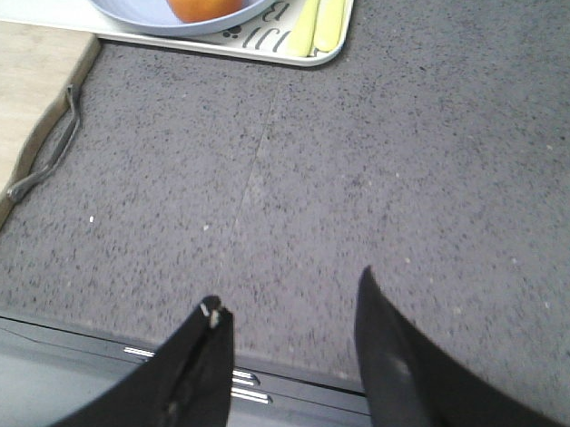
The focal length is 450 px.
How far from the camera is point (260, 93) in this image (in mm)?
391

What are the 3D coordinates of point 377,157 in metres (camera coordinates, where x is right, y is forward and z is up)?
(0.074, 0.357, 0.045)

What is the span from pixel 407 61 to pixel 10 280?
366mm

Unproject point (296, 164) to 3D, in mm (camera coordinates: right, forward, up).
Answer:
(9, 356, 39)

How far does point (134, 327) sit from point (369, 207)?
18.7 centimetres

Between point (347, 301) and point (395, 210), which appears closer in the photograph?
point (347, 301)

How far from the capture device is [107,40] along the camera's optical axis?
42.7 cm

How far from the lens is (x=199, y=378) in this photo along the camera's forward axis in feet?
0.28

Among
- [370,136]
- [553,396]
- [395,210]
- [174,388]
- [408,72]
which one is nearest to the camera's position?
[174,388]

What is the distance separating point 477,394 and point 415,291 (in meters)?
0.25

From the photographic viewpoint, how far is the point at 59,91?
0.38 m

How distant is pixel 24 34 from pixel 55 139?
0.388 feet

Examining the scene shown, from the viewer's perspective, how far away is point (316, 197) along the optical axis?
342mm

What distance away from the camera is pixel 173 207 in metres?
0.34

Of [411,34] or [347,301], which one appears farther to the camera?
[411,34]

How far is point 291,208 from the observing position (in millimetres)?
339

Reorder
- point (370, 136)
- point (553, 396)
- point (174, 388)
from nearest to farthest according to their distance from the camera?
point (174, 388) < point (553, 396) < point (370, 136)

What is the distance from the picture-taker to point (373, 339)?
0.10 meters

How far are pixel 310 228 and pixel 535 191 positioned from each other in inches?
6.69

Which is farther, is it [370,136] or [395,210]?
[370,136]

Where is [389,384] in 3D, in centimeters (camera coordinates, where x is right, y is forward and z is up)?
(2.0, 8.5, -3.2)

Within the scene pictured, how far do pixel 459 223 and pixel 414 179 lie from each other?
4.7cm

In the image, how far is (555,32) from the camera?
410mm
